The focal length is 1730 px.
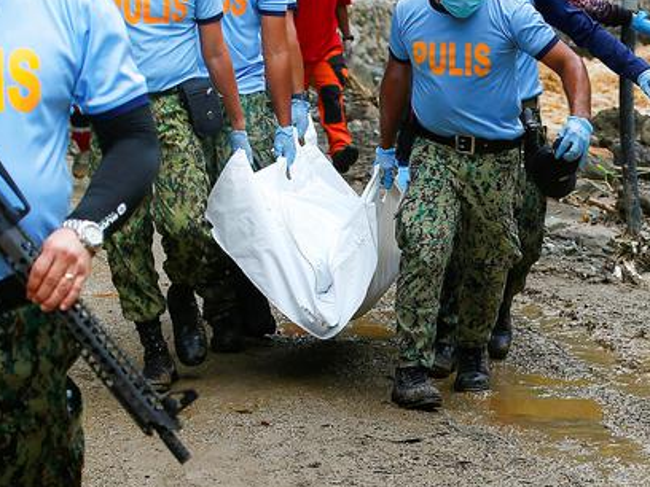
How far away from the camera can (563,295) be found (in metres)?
8.99

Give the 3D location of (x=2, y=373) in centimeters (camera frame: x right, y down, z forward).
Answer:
(-63, 25, 345)

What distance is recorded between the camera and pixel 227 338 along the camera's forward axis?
25.0 ft

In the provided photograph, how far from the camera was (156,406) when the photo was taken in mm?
3484

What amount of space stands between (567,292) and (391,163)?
83.1 inches

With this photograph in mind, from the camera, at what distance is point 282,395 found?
22.9ft

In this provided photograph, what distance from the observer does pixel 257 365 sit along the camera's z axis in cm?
745

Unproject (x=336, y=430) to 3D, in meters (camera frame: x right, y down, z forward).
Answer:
(0.05, 0.70, 6.52)

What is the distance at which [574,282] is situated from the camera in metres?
9.35

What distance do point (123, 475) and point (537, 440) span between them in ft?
5.05

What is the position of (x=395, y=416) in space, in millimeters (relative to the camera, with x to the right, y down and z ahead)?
(276, 674, 6743)

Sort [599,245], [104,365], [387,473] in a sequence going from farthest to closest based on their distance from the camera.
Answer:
[599,245]
[387,473]
[104,365]

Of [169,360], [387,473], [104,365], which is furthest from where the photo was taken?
[169,360]

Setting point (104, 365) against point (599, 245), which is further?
point (599, 245)

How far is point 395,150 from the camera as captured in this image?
7.28m

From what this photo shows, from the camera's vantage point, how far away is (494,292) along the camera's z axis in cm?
697

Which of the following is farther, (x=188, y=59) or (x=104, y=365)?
(x=188, y=59)

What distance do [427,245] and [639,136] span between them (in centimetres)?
780

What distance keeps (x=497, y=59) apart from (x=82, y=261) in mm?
3706

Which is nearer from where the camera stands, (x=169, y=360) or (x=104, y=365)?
(x=104, y=365)

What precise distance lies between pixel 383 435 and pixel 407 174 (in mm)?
1233

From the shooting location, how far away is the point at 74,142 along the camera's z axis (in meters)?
11.9

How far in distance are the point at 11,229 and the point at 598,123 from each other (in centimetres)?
1184
